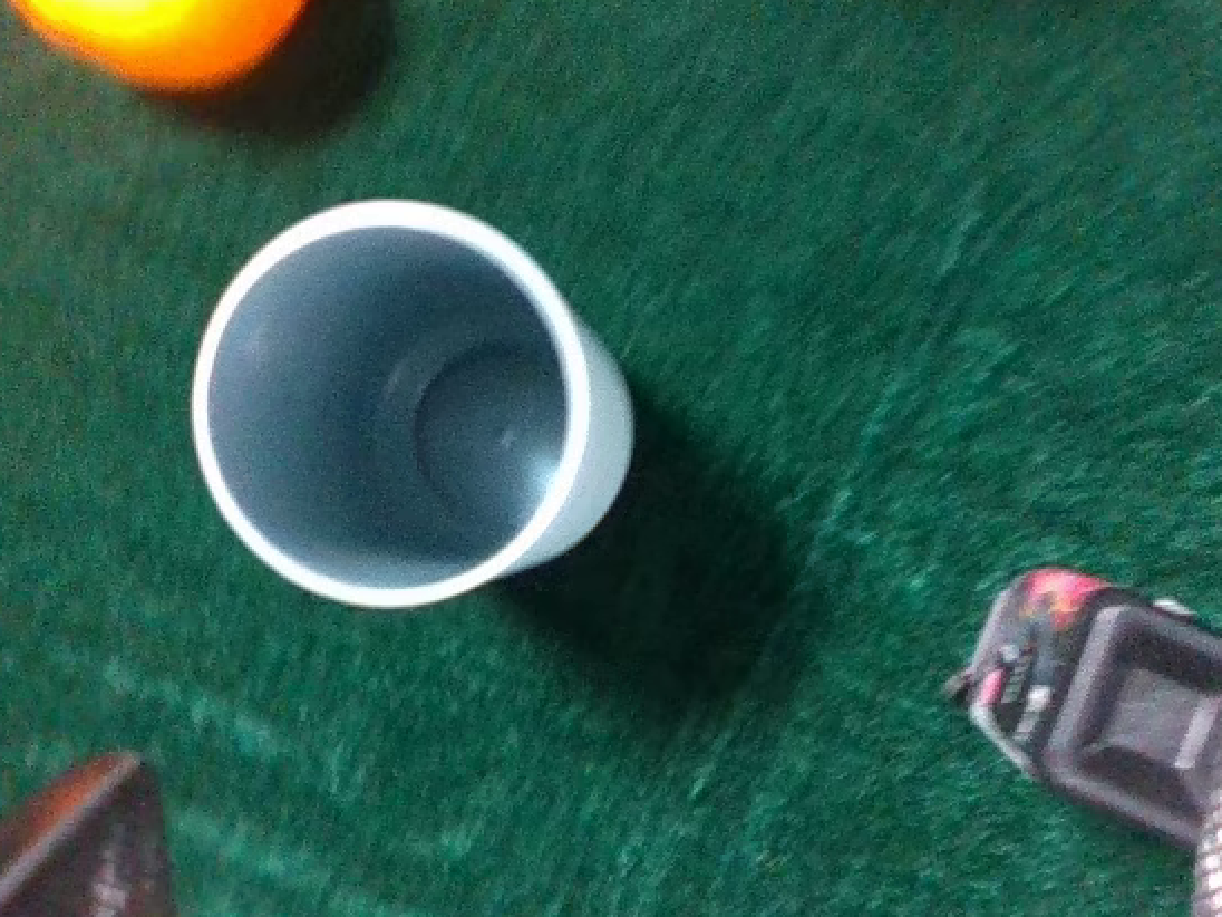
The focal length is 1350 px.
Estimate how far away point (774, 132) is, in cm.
34.6
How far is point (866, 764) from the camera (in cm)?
33.8
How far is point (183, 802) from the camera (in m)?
0.354
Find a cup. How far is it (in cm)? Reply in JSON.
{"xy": [413, 422], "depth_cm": 34.8}
